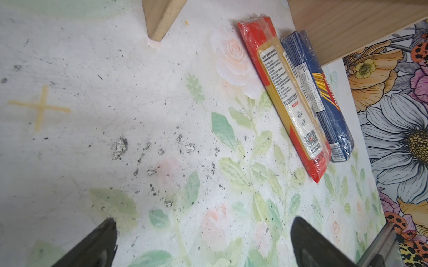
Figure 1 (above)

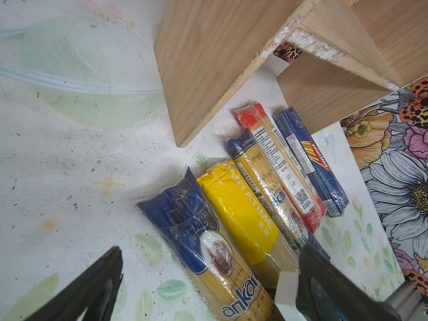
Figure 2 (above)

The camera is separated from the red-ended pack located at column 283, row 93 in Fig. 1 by 29.1 centimeters.
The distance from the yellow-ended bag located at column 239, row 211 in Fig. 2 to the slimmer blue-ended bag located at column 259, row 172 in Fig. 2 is 8.3 centimeters.
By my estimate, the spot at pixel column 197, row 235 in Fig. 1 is 17.9 centimeters from the camera.
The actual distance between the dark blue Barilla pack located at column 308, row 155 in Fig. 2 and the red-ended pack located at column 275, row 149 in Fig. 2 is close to 11.4 centimeters.
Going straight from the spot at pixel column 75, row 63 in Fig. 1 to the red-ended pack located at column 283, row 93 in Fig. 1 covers 27.3 centimeters.
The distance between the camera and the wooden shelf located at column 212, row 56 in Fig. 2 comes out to 19.3 centimeters.
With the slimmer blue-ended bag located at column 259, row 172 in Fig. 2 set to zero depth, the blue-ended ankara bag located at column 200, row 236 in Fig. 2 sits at -9.2 centimeters.
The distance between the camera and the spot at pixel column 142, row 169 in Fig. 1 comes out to 15.7 centimeters.
